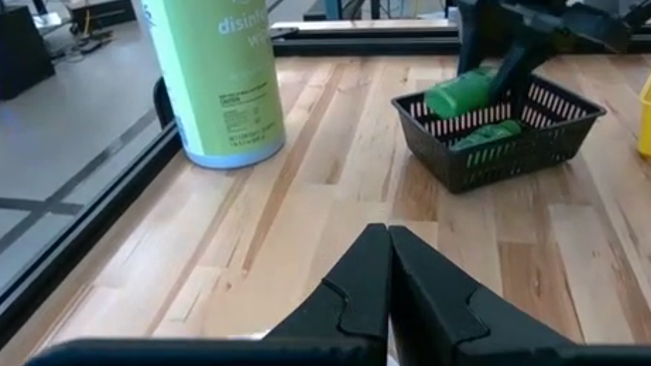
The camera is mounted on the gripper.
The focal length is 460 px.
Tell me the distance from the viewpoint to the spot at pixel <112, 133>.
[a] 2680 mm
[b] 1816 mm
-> a
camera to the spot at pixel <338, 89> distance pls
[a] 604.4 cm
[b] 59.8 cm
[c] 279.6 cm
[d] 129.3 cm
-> b
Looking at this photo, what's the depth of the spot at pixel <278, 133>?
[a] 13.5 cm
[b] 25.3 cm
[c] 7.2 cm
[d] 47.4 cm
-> d
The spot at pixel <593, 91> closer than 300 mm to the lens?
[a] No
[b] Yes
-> a
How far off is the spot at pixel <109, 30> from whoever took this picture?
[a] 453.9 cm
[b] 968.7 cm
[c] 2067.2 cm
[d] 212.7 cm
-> a
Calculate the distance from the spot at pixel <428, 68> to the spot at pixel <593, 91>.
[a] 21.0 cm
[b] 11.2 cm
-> a
